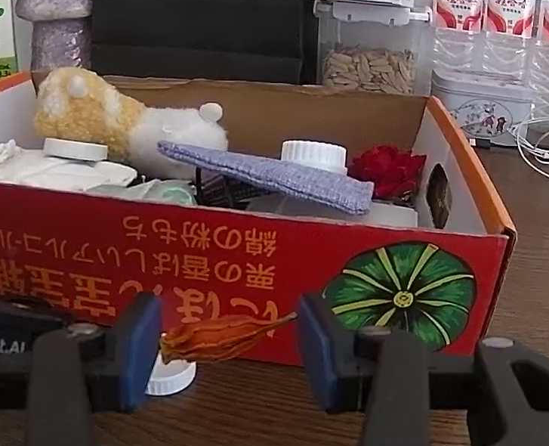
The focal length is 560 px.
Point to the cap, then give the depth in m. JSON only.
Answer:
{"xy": [172, 376], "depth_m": 0.208}

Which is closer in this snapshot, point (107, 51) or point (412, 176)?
point (412, 176)

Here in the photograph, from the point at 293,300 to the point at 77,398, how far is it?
14.7 cm

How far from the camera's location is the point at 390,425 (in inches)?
2.69

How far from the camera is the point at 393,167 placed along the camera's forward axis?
35.4 cm

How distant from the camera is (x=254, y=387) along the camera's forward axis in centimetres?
21.8

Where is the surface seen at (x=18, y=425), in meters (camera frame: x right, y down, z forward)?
(-0.089, 0.074, 0.176)

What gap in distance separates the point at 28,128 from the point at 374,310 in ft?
1.077

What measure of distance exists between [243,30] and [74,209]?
0.414 m

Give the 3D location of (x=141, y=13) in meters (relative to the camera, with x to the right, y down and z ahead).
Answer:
(-0.148, -0.235, 0.589)

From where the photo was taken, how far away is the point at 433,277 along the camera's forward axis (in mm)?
201

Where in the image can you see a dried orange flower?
[221, 339]

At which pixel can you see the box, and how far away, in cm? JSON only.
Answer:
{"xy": [93, 263], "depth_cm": 21.9}

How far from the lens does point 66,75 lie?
33.2 cm

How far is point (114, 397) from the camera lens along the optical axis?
88 mm

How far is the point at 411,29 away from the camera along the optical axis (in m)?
0.524

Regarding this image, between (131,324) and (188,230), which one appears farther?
(188,230)

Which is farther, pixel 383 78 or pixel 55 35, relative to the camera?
pixel 55 35

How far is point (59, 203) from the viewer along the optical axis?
0.208 meters

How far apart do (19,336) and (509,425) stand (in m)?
0.133
